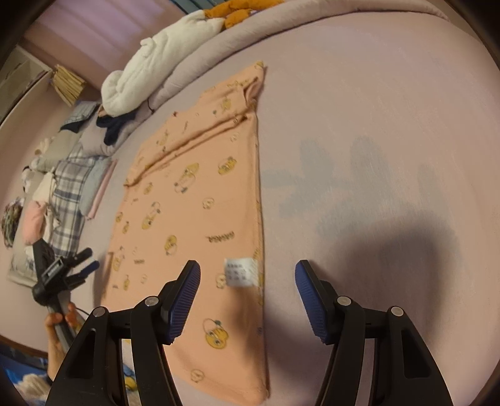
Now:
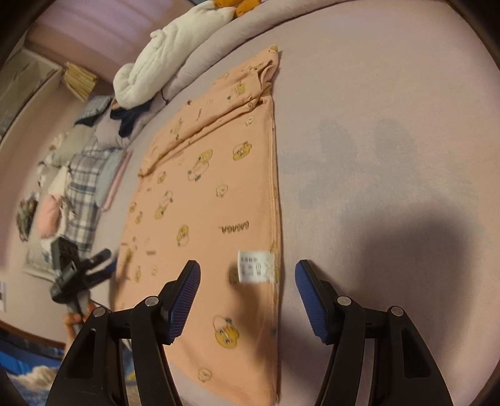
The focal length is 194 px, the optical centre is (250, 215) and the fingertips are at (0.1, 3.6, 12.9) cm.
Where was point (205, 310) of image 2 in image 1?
[199, 313]
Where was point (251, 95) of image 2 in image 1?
[236, 111]
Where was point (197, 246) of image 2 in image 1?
[186, 255]
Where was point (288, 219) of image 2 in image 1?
[269, 229]
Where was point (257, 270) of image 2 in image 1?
[242, 275]
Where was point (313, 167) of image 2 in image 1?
[293, 182]
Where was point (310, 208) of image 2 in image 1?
[289, 219]
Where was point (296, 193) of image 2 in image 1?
[277, 205]
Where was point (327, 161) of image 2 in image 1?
[306, 177]
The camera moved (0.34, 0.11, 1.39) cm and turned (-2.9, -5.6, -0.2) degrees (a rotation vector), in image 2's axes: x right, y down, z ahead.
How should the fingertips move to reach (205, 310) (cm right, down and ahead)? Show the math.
In image 1: (199, 313)
Lens distortion: too large to triangulate
Estimated depth ≈ 14.3 cm
Right of the camera ≈ -3.6 cm
Down from the camera ≈ 7.8 cm
From the fingertips = (right, down, depth) - fingertips = (-3.6, 7.8, 14.3) - (0.1, 3.6, 12.9) = (-3.7, 4.2, 1.4) cm
Would the fingertips close on that exact spot? no
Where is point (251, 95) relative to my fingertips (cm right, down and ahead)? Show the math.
In image 1: (236, 111)
Lens distortion: too large to triangulate
Estimated depth ≈ 19.6 cm
Right of the camera ≈ 0.1 cm
Down from the camera ≈ -14.0 cm
From the fingertips = (right, down, depth) - fingertips = (0.1, -14.0, 19.6) - (0.1, 3.6, 12.9) = (0.0, -17.6, 6.7) cm
Would the fingertips close on that exact spot? no
